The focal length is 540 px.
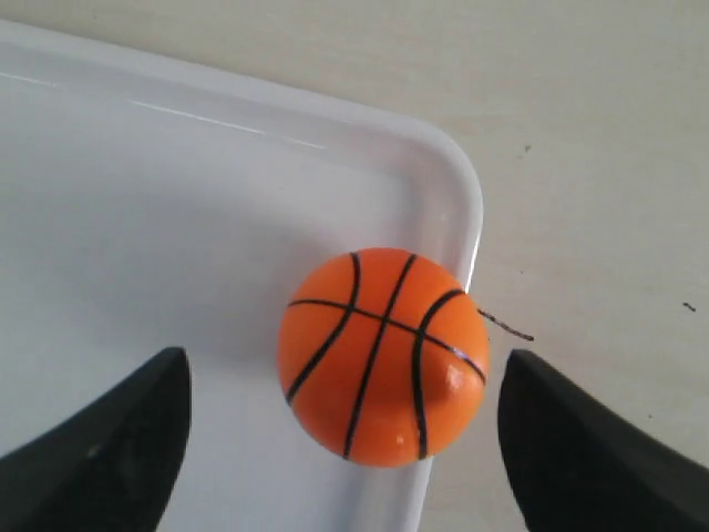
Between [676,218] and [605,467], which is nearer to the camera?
[605,467]

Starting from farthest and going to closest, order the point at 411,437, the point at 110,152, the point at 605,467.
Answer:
the point at 110,152 > the point at 411,437 > the point at 605,467

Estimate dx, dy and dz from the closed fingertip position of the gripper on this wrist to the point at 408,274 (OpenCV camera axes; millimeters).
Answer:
(15, -24, 21)

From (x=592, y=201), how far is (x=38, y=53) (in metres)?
0.191

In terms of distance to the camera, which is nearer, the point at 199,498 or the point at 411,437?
the point at 411,437

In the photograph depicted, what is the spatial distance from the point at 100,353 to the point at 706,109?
224 mm

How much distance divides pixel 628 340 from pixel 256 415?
0.132 m

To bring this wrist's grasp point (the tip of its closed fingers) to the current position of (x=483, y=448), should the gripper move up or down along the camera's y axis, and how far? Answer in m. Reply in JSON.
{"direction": "down", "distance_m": 0.040}

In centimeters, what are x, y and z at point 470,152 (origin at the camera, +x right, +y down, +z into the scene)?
(4.1, -3.1, 18.9)

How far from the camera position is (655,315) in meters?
0.193

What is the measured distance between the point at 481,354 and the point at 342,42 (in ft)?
0.368

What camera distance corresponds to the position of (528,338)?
19.1 cm

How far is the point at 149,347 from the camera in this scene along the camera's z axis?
0.185 meters

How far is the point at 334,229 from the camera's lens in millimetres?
186

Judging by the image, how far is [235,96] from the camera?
0.593ft

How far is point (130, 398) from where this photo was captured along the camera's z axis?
92 mm

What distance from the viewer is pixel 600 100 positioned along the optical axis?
190 mm

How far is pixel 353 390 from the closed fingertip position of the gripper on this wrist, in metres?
0.012

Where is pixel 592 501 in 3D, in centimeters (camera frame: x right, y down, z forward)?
(3.5, 3.8, 8.1)

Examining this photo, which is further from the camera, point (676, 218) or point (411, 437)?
point (676, 218)

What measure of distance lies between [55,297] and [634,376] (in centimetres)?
20.0

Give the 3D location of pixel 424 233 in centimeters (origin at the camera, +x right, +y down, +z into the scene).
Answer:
(2.5, -0.3, 18.7)

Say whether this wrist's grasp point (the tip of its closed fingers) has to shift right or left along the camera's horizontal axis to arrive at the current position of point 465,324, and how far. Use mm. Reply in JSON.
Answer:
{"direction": "right", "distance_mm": 30}

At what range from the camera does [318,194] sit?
0.609ft

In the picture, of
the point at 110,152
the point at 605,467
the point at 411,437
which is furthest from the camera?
the point at 110,152

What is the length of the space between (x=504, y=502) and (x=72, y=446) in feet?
0.526

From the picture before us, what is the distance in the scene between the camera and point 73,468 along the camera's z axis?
0.234 ft
